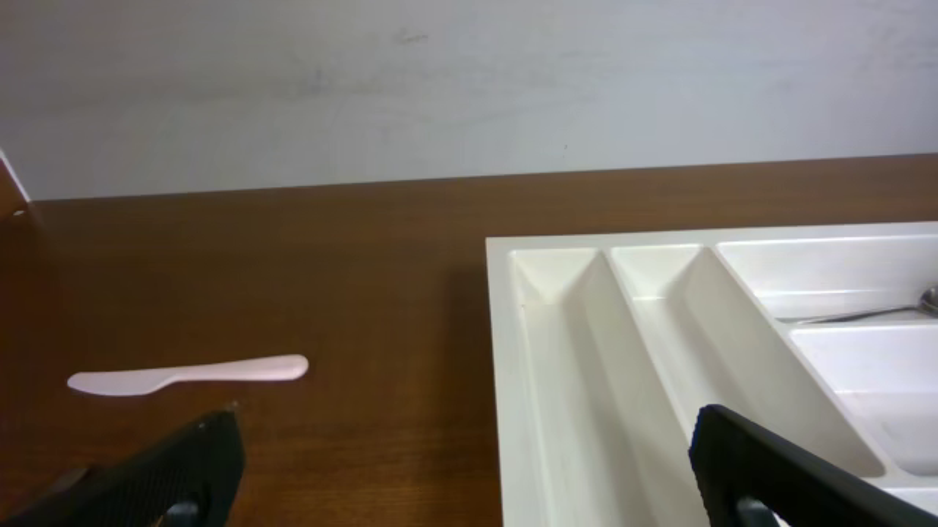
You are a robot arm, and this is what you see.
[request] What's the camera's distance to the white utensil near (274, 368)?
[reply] Roughly 0.340 m
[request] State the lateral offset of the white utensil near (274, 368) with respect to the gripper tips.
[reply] Left 0.141 m
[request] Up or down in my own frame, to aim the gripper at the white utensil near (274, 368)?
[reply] Down
